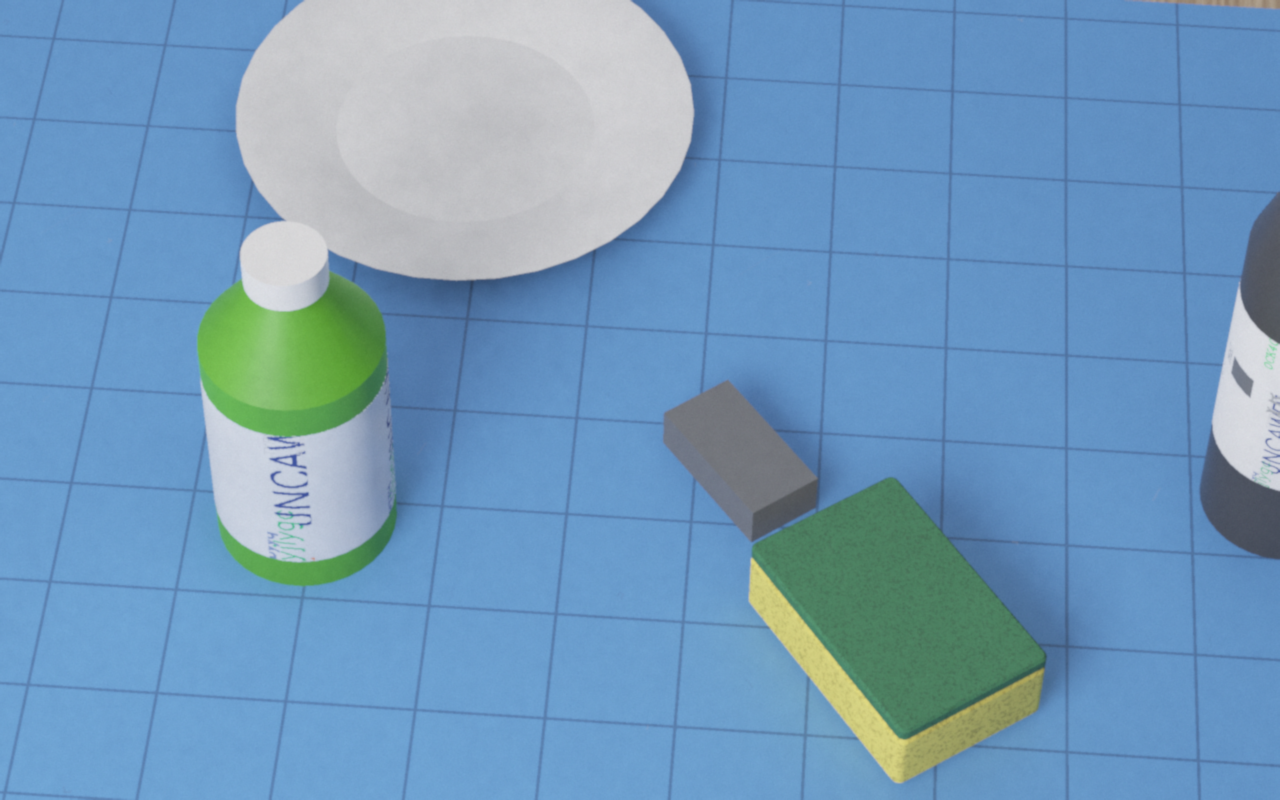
What depth would a depth sensor at the camera report for the block at pixel <740, 460>, in m? Just the number.

1.41

Depth difference? the plate at pixel <464, 129> vs. the bottle at pixel <298, 413>. I need it in m. Just the number.

0.22

the sponge at pixel <896, 629> further than 3 m from cam
True or false?

false

need distance the plate at pixel <464, 129> to the sponge at pixel <896, 629>
I need it in m. Just the number.

0.32

How far is the spot at <236, 255> from me, looking through this camera, in m? Just the number.

1.50

